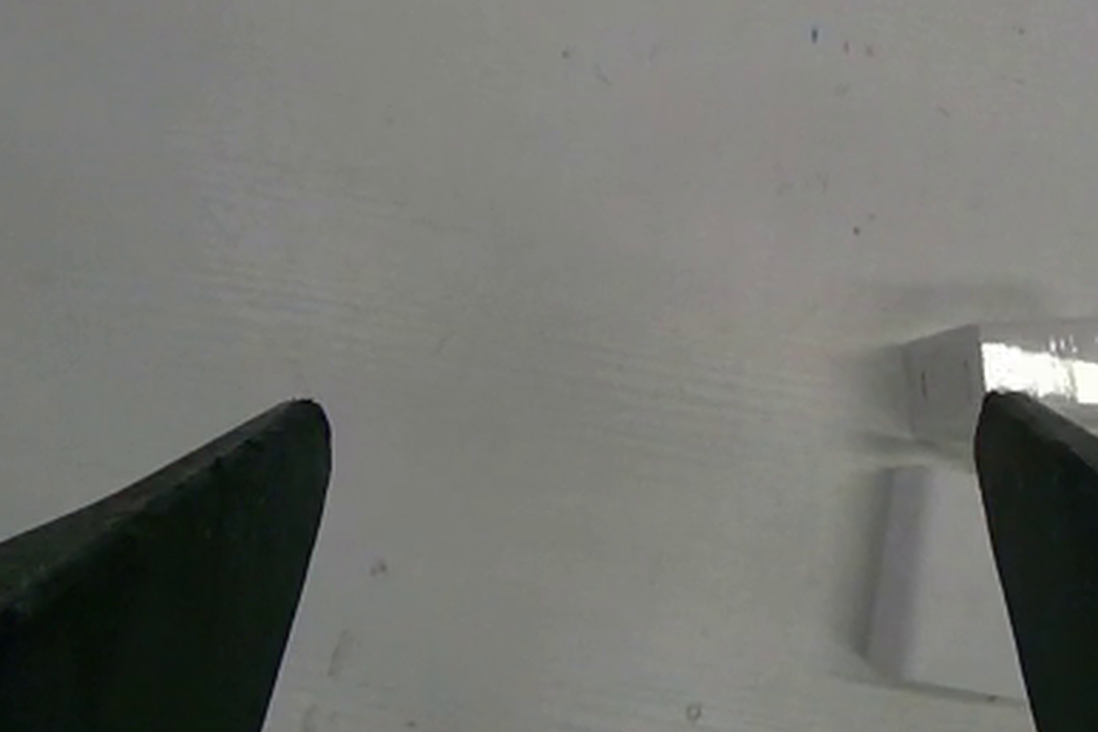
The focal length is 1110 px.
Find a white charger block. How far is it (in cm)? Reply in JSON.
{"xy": [940, 631], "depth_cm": 28.2}
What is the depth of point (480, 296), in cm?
31.0
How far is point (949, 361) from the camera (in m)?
0.29
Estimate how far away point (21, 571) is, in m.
0.09
